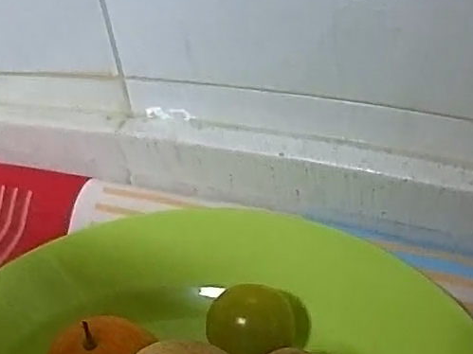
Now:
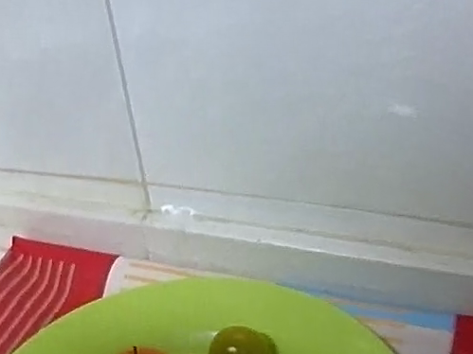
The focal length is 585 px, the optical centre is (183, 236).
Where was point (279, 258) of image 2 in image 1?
[311, 182]
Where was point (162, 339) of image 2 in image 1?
[145, 297]
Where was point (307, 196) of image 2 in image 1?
[353, 91]
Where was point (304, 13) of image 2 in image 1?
out of view
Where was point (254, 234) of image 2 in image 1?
[275, 146]
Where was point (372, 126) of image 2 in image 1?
out of view
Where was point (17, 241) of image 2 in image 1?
out of view
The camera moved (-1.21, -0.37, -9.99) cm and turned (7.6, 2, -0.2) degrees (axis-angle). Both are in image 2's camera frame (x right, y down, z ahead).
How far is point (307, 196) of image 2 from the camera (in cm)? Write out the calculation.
Match in image 1: (353, 91)
Lens distortion: too large to triangulate
Depth by eye ≈ 31.1 cm
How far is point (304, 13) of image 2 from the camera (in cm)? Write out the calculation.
Match in image 1: out of view, so can't triangulate
Depth by eye ≈ 25.0 cm
